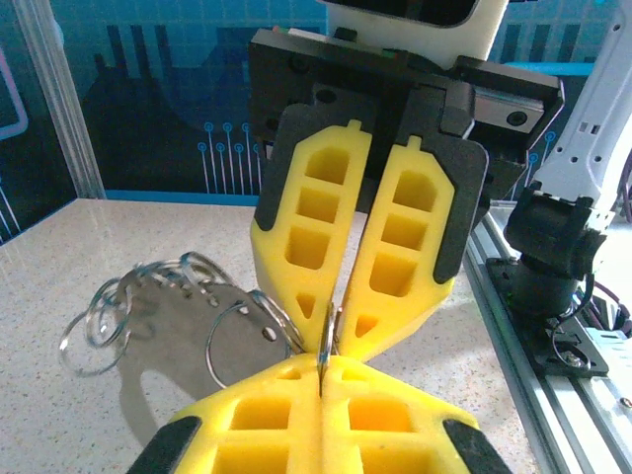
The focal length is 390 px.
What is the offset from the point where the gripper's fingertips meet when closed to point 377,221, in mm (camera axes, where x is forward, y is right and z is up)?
(8, 15, 38)

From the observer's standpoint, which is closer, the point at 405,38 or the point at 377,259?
the point at 377,259

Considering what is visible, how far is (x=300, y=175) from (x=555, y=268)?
37.9 cm

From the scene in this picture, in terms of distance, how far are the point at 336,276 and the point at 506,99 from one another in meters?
0.08

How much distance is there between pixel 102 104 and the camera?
0.72 metres

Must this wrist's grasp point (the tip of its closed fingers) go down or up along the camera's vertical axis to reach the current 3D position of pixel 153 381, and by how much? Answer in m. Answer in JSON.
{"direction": "down", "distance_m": 0.107}

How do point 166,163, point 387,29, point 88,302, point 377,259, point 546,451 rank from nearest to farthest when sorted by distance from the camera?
point 377,259, point 387,29, point 546,451, point 88,302, point 166,163

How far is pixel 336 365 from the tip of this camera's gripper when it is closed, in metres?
0.01

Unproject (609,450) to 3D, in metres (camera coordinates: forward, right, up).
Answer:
(0.307, 0.237, -0.173)

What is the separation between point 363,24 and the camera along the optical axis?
121mm

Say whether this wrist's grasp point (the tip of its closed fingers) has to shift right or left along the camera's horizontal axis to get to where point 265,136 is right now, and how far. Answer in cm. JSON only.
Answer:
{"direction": "left", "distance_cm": 2.1}

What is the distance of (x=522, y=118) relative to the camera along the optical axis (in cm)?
12.3

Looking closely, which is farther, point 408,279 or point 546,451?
point 546,451

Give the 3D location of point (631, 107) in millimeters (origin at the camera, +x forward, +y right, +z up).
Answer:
(325, 270, 111)

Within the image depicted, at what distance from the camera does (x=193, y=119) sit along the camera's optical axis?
28.28 inches

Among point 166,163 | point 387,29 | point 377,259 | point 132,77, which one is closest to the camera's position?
point 377,259

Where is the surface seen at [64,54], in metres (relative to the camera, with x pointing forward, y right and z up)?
(0.684, -0.452, 0.327)

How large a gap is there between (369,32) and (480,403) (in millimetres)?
339

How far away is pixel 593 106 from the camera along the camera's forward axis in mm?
345

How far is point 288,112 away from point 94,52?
2.457 ft

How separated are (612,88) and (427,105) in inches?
13.15

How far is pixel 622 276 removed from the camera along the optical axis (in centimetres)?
51.9

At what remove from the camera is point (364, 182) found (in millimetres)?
148

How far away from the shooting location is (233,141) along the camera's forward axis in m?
0.73

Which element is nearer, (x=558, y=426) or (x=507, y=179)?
(x=507, y=179)

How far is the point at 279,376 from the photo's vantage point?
0.259 ft

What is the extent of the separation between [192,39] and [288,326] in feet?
2.26
